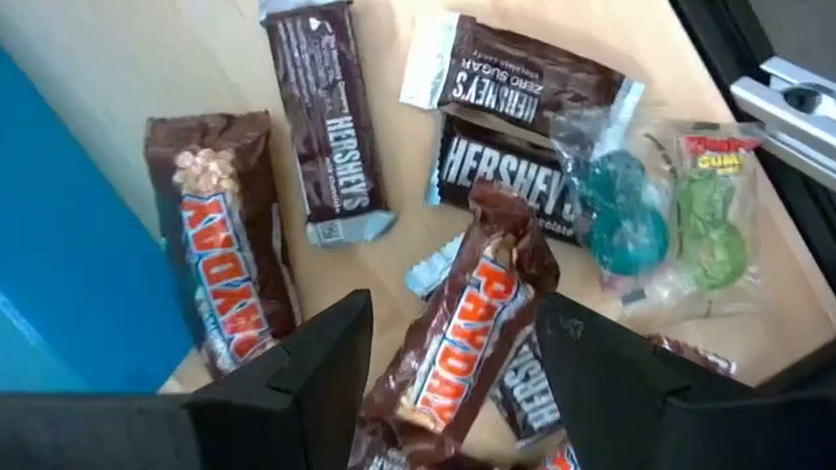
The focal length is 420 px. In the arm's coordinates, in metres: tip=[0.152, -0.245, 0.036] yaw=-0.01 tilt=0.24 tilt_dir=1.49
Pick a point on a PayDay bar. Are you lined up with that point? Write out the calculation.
PayDay bar: at (460, 325)
Going straight down, the gripper lands at: (450, 288)
Offset right in the picture ≈ 0.003 m
Offset up in the picture ≈ -0.012 m
Picture right, in the arm's axes = (cos(yaw), sin(yaw)) = (cos(-0.01), sin(-0.01)) = (1.000, -0.010)
Picture up, in the arm's axes = (-sin(yaw), cos(yaw)) = (0.010, 1.000)
Move = offset right · picture right + offset up · picture up = 0.003 · (1.000, -0.010) + (-0.012) · (0.010, 1.000) = (0.003, -0.012) m
Goal = tip + move = (0.152, -0.245) + (0.003, -0.012) = (0.155, -0.257) m
Length of the move = √(0.003² + (-0.012)²) = 0.012 m
Lined up (within 0.02 m)? 0.012 < 0.02, so yes
